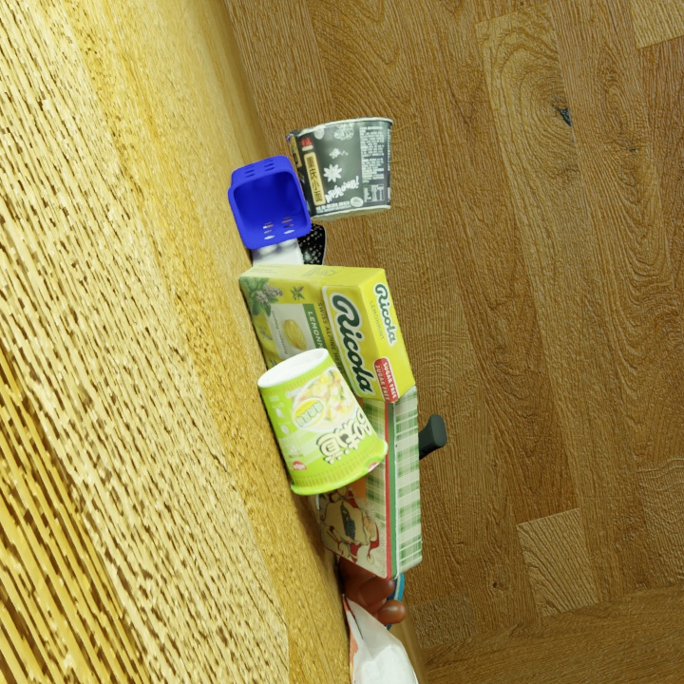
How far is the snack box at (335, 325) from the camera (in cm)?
83.4
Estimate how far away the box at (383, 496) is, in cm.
89.4
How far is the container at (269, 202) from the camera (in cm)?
107.2
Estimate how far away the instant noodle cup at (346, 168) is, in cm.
110.2
